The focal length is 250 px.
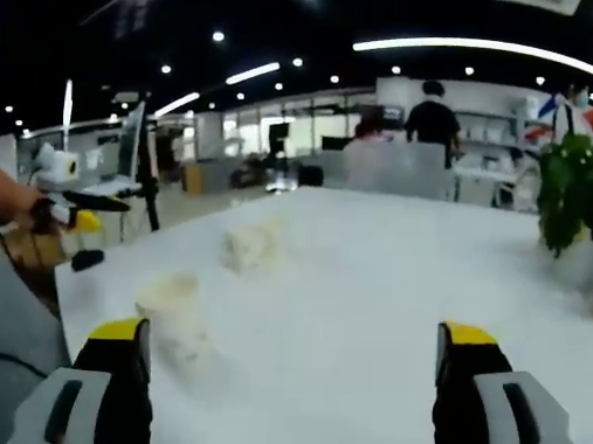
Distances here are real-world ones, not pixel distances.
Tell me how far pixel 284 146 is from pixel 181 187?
2.557 meters

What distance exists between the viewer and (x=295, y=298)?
1.195 ft

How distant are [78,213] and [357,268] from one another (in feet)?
1.554

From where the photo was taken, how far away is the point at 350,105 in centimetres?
494.2

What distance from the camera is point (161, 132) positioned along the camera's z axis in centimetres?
499.7

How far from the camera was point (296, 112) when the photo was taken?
536.1 centimetres

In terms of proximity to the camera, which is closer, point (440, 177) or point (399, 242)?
point (399, 242)

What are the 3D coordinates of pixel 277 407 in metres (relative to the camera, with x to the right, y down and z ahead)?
(-0.016, 0.173, 0.183)

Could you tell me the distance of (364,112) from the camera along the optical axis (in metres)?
2.806

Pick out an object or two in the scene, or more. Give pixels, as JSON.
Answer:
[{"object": "potted plant", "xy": [587, 195]}]

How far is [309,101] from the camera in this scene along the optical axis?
520.5cm

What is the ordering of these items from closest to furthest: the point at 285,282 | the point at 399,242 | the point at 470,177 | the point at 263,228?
1. the point at 285,282
2. the point at 263,228
3. the point at 399,242
4. the point at 470,177

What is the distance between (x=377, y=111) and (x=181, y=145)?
4.439 metres

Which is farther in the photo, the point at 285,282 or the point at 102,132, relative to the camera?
the point at 102,132

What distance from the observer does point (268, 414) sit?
17.4cm

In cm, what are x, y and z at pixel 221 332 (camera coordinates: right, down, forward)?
(-9.5, 14.3, 28.6)

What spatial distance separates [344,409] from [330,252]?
36.2cm

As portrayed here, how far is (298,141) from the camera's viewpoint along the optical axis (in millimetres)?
5617
